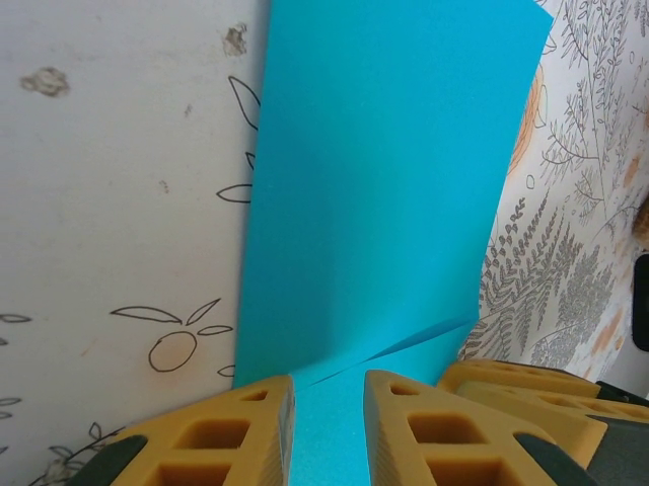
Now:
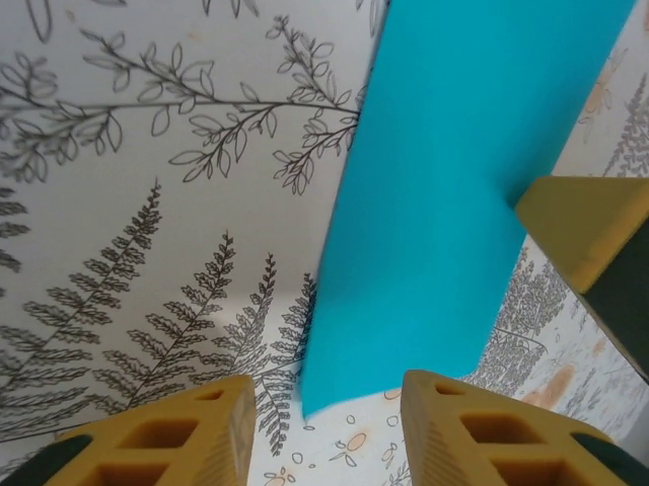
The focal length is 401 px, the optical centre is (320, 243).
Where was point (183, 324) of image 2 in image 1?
moved
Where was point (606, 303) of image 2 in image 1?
moved
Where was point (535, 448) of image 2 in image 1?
on the gripper
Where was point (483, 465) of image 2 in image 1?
on the gripper
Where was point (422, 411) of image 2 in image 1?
on the gripper
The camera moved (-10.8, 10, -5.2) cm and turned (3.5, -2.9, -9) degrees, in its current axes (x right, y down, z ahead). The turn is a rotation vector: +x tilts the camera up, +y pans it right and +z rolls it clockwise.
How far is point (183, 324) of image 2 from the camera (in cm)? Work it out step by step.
Same point in image 1: it moved, so can't triangulate
Depth by eye ≈ 8.8 cm
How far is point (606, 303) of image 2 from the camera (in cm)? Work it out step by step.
Same point in image 1: it moved, so can't triangulate
Depth by eye ≈ 10.6 cm
